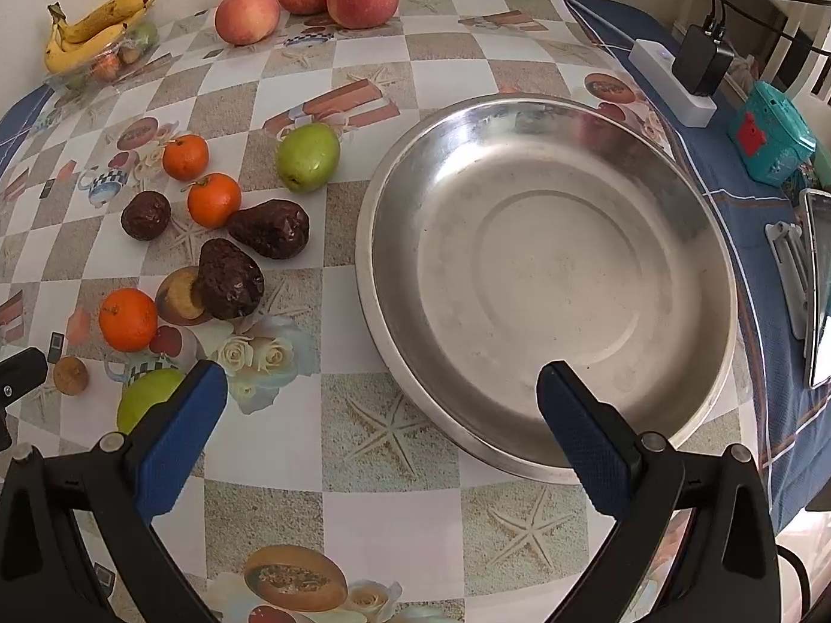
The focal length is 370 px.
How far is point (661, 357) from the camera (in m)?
0.159
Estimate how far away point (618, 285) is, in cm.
18.3
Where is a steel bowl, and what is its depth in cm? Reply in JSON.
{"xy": [525, 232], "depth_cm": 20.4}
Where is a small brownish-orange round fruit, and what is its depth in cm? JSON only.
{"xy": [186, 156], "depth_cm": 22.4}
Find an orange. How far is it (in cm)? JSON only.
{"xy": [126, 315], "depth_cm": 16.6}
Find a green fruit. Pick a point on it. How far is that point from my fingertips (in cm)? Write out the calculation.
Where the fingertips would meet: at (382, 359), depth ≈ 12.9 cm
Green fruit: at (309, 153), depth ≈ 20.2 cm
Ahead = object depth − fingertip depth = 20.2 − 12.9 = 7.3 cm
Right of the fingertips ≈ -4.1 cm
Down from the fingertips ≈ -9.6 cm
Distance = √(ahead² + right² + down²) = √(7.3² + (-4.1)² + (-9.6)²) = 12.7 cm
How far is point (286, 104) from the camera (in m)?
0.265
